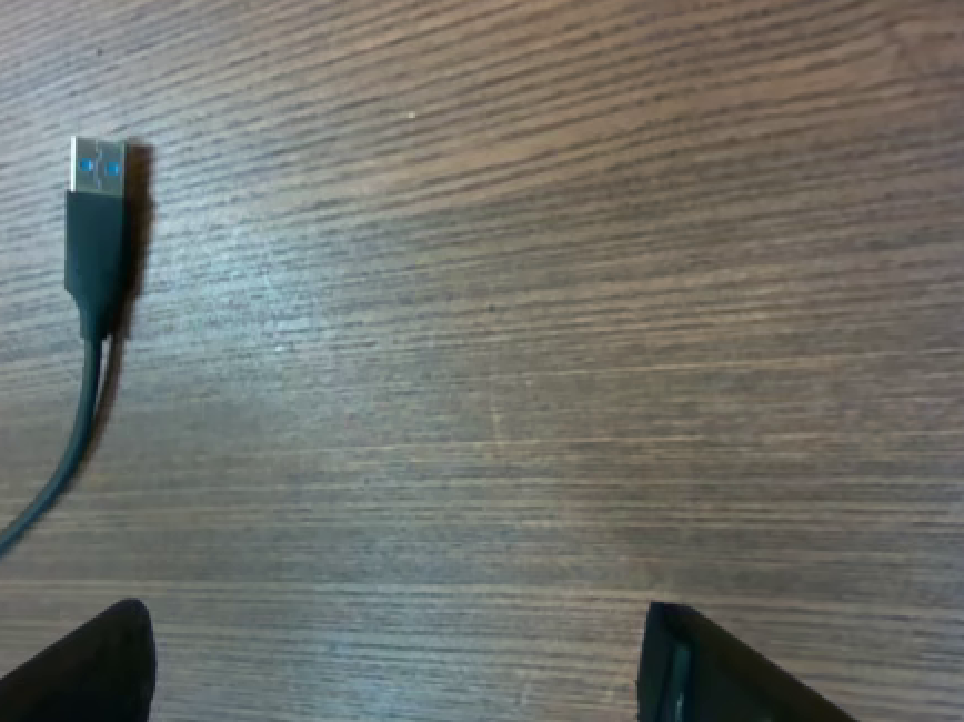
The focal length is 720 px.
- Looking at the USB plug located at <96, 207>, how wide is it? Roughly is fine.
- 15 mm
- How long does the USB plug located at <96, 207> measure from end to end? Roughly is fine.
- 49 mm
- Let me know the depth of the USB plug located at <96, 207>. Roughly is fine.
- 175 mm
